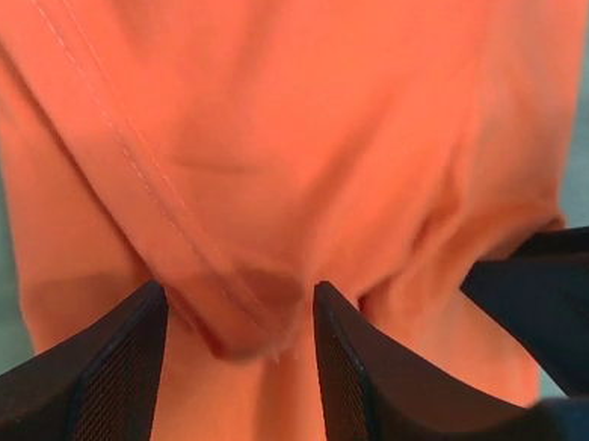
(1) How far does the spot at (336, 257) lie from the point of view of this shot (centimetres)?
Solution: 18.4 cm from the camera.
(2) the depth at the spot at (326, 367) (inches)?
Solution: 5.1 in or so.
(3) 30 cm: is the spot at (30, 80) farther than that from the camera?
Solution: no
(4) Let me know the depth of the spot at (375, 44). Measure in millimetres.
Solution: Around 183 mm.
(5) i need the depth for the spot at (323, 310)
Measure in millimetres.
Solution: Looks like 134 mm.
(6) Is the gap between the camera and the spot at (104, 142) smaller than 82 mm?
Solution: no
